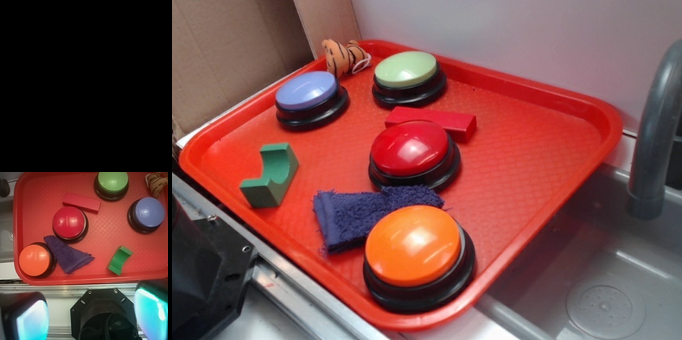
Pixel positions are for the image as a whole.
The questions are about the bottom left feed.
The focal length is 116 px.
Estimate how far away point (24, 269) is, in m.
0.25
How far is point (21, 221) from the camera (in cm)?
27.8
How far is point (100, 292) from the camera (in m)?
0.26
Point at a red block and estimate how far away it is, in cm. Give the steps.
Position in the image: (81, 201)
Endpoints: (63, 197), (99, 207)
Apparent size = √((99 − 63)² + (207 − 197)²) = 37 px
True size ≈ 9.1 cm
Distance = focal length × true size / apparent size = 116 × 9.1 / 37 = 28.5 cm
